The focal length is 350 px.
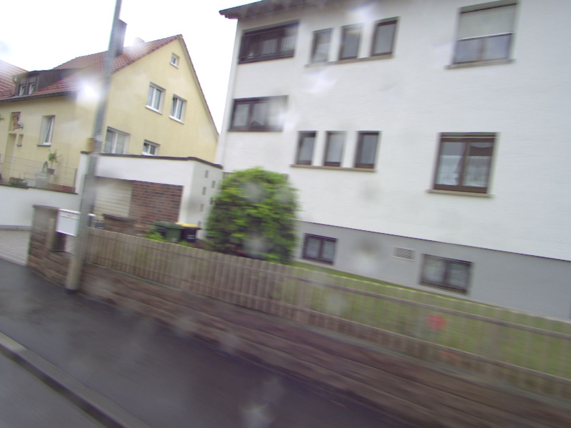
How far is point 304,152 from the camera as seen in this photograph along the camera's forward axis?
10.1 meters

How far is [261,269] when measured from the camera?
3698 mm

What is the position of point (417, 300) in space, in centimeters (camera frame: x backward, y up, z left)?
(-524, -123, -194)

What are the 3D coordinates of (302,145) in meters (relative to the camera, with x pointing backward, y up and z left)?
(-10.11, 1.88, -0.49)

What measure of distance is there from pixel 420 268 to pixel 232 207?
17.5 ft

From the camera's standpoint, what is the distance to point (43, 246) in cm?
610

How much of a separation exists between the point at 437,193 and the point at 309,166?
321cm

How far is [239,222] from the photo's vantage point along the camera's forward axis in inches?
157

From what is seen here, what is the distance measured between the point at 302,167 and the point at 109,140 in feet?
42.2

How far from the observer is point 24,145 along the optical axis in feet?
54.2

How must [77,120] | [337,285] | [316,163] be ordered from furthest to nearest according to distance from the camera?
[77,120], [316,163], [337,285]

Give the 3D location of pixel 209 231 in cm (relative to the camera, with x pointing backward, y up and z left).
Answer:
(-425, -20, 93)

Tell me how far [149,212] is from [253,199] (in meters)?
7.92

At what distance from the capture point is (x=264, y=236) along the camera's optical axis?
3.99 metres

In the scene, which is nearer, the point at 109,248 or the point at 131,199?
the point at 109,248

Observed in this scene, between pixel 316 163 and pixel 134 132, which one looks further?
pixel 134 132

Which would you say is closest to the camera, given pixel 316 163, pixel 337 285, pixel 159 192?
pixel 337 285

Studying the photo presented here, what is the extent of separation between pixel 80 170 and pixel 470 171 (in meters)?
12.8

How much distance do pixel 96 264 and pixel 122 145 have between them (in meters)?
13.8

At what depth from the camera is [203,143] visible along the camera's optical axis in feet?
68.6

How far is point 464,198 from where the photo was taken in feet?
24.7

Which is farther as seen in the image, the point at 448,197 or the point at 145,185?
the point at 145,185

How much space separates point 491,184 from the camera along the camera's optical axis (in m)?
7.32
